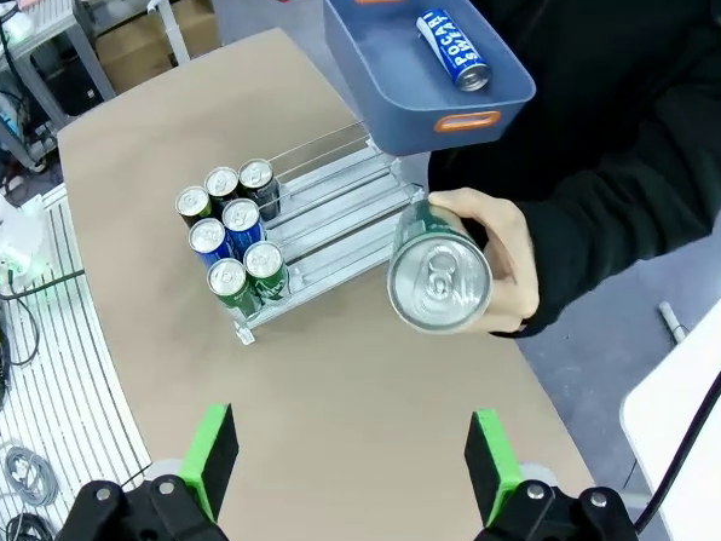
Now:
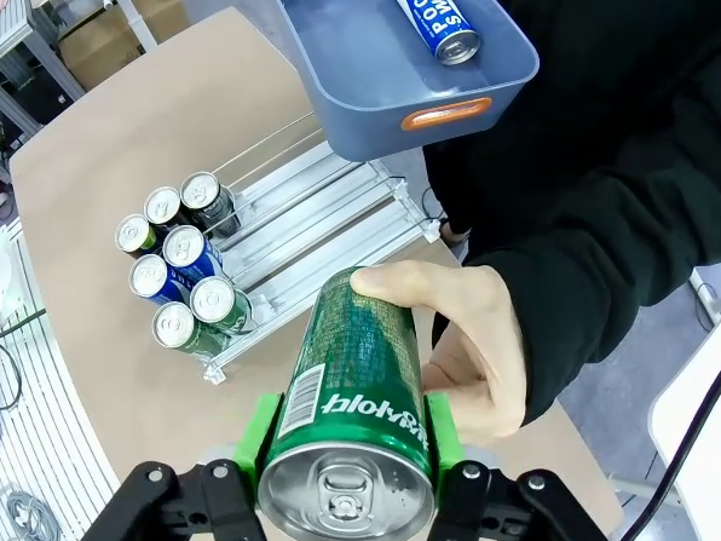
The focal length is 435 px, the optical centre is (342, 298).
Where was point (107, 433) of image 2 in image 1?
[132, 384]
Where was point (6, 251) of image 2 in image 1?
[39, 218]
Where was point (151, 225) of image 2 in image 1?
[210, 197]
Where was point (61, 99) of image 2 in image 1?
[90, 94]
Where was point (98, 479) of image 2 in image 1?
[108, 438]
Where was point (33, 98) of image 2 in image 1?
[61, 89]
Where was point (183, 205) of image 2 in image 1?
[240, 183]
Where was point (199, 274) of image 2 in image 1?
[249, 241]
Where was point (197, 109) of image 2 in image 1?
[245, 112]
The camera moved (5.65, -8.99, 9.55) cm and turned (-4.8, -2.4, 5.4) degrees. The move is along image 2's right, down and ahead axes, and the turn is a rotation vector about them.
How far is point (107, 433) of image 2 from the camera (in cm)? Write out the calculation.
Match in image 1: (132, 384)
Lens distortion: too large to triangulate
Depth ≈ 57.2 cm
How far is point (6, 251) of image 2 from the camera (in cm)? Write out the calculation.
Match in image 1: (39, 218)
Lens distortion: too large to triangulate
Depth ≈ 80.1 cm
